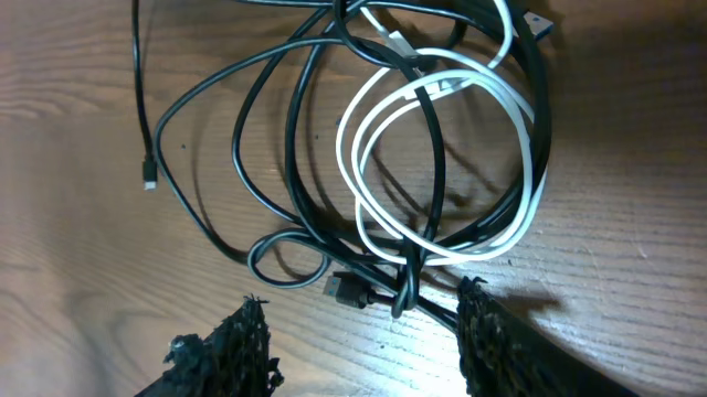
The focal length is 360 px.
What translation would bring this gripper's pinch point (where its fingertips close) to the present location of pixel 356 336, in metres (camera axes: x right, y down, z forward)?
(0.004, 0.047, 0.114)

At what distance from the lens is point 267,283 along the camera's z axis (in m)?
0.229

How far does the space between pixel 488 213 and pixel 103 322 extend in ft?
1.283

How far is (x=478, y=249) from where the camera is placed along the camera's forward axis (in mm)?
148

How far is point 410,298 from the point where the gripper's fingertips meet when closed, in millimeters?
67

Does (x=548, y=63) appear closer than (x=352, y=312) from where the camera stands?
Yes

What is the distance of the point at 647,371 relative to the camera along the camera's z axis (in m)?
0.141

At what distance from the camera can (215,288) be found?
0.268 meters

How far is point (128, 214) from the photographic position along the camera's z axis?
0.321 metres

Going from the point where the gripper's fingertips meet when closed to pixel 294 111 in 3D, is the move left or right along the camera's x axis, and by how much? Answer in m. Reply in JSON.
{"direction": "left", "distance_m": 0.032}

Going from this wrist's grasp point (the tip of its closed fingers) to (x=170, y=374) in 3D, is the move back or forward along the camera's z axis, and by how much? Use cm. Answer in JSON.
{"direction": "back", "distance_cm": 3.2}

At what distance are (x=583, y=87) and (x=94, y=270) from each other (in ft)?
1.419

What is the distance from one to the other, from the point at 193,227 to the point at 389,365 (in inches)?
6.94

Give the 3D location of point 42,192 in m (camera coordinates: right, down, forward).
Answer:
(-0.354, -0.005, 0.408)

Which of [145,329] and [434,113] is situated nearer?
[434,113]

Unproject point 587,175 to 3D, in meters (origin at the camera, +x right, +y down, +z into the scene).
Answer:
(0.097, -0.009, 0.146)

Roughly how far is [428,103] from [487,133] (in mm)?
31

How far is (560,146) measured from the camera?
0.150 m

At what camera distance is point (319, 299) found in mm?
220

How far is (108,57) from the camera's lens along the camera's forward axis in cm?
31.8

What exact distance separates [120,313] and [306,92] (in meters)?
0.291

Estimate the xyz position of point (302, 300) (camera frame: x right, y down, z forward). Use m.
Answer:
(-0.030, 0.066, 0.227)

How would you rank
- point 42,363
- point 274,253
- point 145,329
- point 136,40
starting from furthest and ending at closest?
point 42,363
point 145,329
point 136,40
point 274,253

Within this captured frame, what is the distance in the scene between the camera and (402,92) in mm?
162

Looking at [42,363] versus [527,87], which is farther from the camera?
[42,363]

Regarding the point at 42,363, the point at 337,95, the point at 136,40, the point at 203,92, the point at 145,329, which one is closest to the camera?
the point at 337,95
